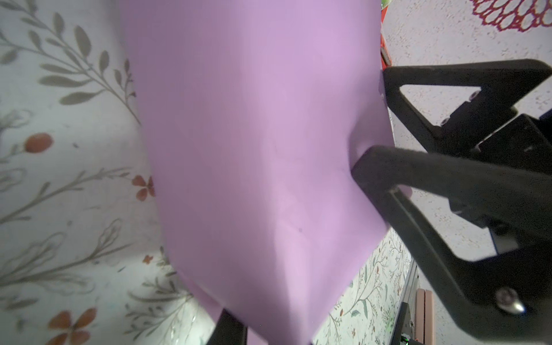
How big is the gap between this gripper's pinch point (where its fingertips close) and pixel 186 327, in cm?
4.4

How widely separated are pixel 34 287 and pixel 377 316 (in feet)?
1.218

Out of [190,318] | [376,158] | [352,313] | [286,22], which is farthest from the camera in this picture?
[352,313]

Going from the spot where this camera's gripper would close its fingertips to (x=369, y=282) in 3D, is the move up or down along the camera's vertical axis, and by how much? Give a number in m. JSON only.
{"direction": "down", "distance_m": 0.096}

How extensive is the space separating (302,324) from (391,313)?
393mm

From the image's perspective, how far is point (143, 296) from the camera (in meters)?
0.085

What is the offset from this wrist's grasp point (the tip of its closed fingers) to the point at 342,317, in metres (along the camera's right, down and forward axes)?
(0.086, 0.098, 0.113)

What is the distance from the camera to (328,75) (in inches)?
2.50

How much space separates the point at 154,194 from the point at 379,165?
96 millimetres

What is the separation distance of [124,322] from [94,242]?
3.4 cm

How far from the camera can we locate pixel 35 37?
6.7cm

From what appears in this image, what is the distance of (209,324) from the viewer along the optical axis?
10.5cm

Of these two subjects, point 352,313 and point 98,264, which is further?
point 352,313

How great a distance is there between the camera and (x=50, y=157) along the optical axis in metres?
0.068

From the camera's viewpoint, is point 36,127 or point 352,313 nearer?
point 36,127

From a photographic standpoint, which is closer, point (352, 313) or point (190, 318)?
point (190, 318)

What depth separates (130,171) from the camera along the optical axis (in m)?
0.084

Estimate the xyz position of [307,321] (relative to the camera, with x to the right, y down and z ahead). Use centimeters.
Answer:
(1.4, 4.4, 6.0)

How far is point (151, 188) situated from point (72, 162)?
2.8cm

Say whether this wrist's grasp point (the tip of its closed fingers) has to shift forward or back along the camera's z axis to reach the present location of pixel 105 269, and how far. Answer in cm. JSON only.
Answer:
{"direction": "back", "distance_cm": 1.9}

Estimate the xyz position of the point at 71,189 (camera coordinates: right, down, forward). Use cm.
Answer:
(-7.0, 0.6, 7.0)

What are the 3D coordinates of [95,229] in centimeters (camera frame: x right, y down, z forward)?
(-6.4, 2.1, 7.5)

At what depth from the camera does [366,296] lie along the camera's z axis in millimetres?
259

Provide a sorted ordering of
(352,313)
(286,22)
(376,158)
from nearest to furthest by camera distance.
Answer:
(286,22)
(376,158)
(352,313)

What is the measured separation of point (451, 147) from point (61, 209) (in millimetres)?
208

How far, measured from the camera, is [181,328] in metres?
0.095

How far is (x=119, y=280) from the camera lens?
8.0cm
